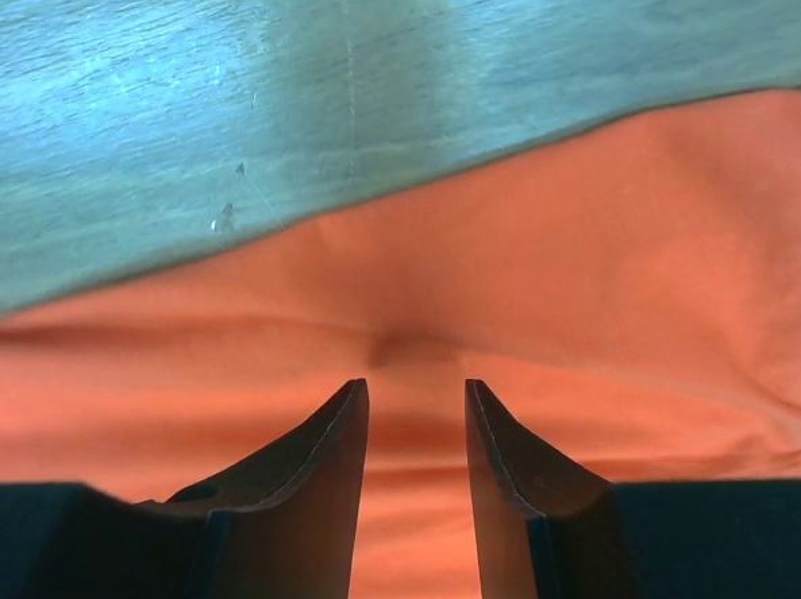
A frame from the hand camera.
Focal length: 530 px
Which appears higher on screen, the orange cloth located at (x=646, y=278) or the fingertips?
The orange cloth located at (x=646, y=278) is higher in the frame.
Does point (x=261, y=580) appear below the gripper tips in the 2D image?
Yes.
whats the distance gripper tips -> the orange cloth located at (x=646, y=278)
That's about 8 cm.
